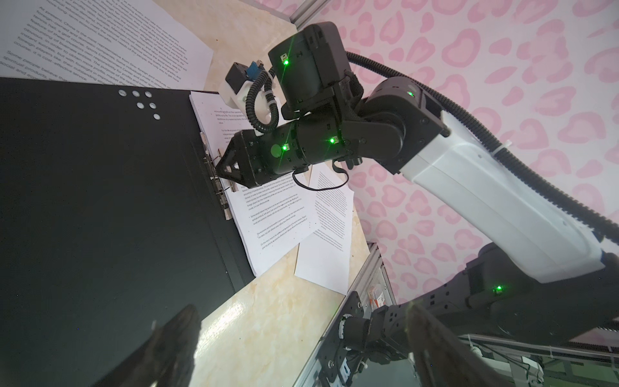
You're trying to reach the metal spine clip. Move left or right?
Left.
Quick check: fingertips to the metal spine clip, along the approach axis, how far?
10.3 inches.
